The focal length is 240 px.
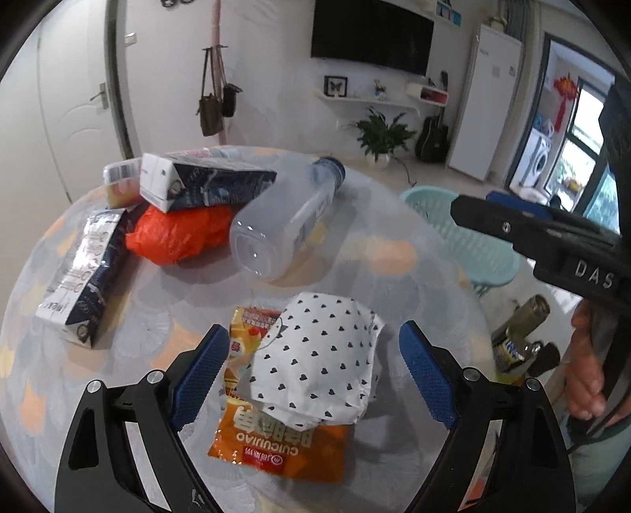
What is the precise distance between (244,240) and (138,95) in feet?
5.896

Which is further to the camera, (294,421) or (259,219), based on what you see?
(259,219)

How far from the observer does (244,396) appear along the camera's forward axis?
0.313 ft

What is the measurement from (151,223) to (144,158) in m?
0.059

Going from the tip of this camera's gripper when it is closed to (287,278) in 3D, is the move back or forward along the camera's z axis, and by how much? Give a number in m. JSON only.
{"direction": "forward", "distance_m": 0.064}

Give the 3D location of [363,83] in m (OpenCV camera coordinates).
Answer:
(0.378, -1.408, 1.521)

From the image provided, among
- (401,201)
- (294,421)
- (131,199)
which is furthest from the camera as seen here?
(401,201)

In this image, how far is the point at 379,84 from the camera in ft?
5.090

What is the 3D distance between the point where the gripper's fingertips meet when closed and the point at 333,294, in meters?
0.060

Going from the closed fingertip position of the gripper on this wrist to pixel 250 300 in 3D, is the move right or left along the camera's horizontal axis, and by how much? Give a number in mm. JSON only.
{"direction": "left", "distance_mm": 49}

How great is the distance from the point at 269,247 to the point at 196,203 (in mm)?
71

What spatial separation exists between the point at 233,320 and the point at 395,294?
0.419ft

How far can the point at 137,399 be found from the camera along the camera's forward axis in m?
0.051

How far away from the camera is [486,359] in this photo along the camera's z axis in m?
0.152

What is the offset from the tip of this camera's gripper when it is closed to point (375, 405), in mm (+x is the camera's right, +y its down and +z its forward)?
(38, 57, 1)

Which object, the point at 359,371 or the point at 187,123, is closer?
the point at 359,371

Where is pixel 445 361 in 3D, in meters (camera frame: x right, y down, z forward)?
(0.049, 0.037, 0.076)

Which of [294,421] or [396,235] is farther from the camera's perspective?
[396,235]

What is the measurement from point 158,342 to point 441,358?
177mm

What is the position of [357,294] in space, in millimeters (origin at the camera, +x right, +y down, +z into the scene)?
(33, 26, 189)

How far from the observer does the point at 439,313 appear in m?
0.182

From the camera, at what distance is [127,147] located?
3.959ft

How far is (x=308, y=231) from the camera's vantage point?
0.649 feet

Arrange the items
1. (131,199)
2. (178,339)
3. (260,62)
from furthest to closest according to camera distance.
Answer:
1. (260,62)
2. (131,199)
3. (178,339)

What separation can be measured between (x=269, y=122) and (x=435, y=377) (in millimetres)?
1879

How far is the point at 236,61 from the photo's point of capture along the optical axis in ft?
3.731

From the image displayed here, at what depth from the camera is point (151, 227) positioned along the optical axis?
14.7cm
